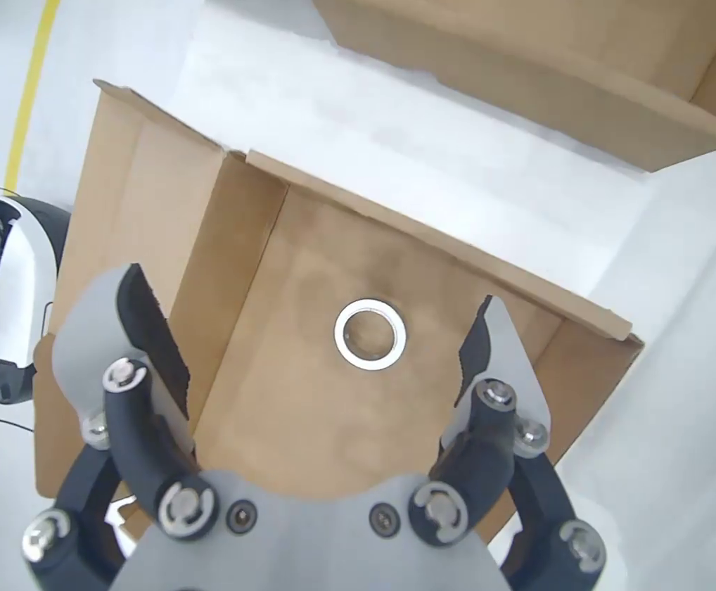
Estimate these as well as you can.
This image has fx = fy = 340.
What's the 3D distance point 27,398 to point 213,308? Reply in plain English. Point 27,398 and point 213,308 are 1.348 meters apart.
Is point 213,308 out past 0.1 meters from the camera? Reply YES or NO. YES
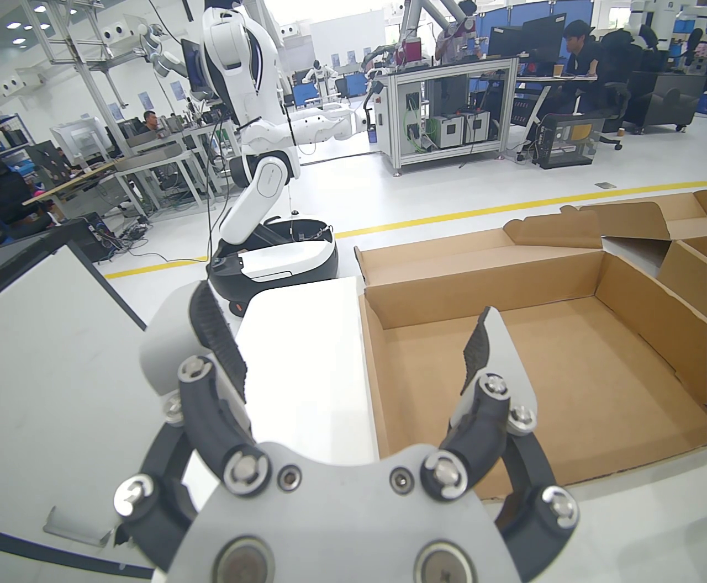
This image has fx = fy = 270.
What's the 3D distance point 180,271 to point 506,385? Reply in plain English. Point 180,271 and point 506,385 are 2.416 meters apart.
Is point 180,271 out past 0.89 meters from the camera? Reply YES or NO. YES
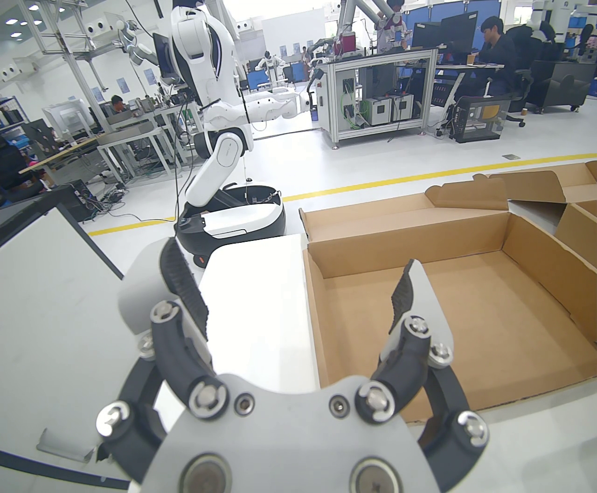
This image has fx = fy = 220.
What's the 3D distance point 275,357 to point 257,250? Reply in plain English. Point 275,357 and point 257,250 are 0.218 meters apart.
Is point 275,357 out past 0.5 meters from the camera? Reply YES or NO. NO
